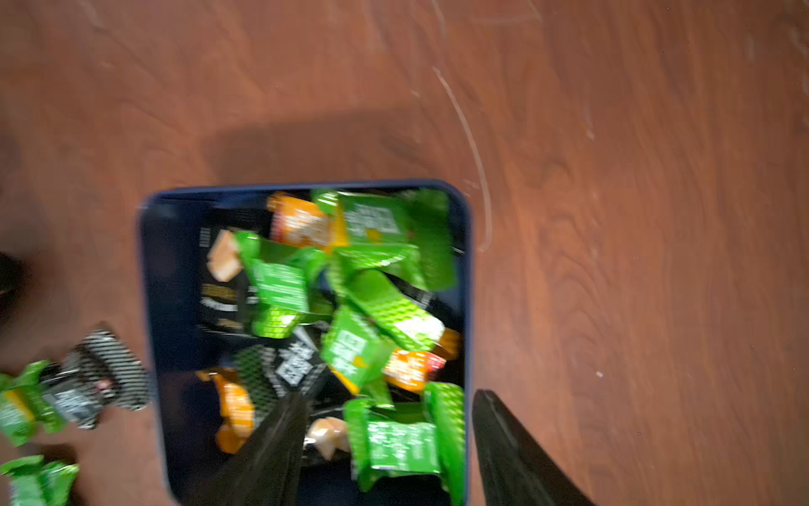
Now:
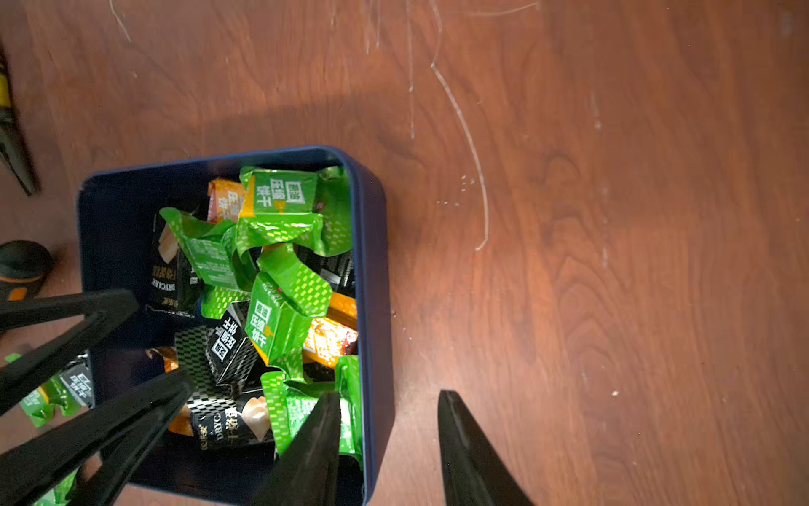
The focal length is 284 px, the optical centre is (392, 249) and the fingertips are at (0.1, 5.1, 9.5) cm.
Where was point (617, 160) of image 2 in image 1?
[607, 168]
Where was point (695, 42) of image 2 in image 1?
[676, 61]
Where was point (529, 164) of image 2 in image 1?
[528, 170]
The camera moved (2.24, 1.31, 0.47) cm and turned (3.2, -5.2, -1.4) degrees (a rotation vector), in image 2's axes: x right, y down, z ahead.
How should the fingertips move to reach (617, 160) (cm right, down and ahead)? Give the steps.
In image 1: (607, 168)
Lens distortion: small
Without the rotation = (607, 168) rotated by (-3.2, 5.2, 1.4) degrees = (649, 185)
Parallax in x = 649 - 617 = 32 px
Pixels from centre = 649 - 392 = 257 px
Depth = (focal length * move right - pixels from centre * move ahead) / parallax = (284 * 2.24 - 257 * 0.47) / 32 = (636.16 - 120.79) / 32 = 515.37 / 32 = 16.1 cm
Right of the camera: about 12.8 cm
Down from the camera: about -4.7 cm
Offset = (right, down, depth) - fingertips = (12.8, -4.7, 16.1) - (0.1, 5.1, 9.5) = (12.7, -9.8, 6.6) cm
Is that point where the fingertips would close? no
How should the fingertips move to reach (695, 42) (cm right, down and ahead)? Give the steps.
In image 1: (676, 61)
Lens distortion: small
Without the rotation = (676, 61) rotated by (-3.2, 5.2, 1.4) degrees = (726, 73)
Parallax in x = 726 - 695 = 31 px
Pixels from centre = 726 - 392 = 334 px
Depth = (focal length * move right - pixels from centre * move ahead) / parallax = (284 * 2.24 - 334 * 0.47) / 31 = (636.16 - 156.98) / 31 = 479.18 / 31 = 15.5 cm
Right of the camera: about 16.7 cm
Down from the camera: about -10.5 cm
Offset = (right, down, depth) - fingertips = (16.7, -10.5, 15.5) - (0.1, 5.1, 9.5) = (16.6, -15.6, 6.0) cm
Is that point where the fingertips would close? no
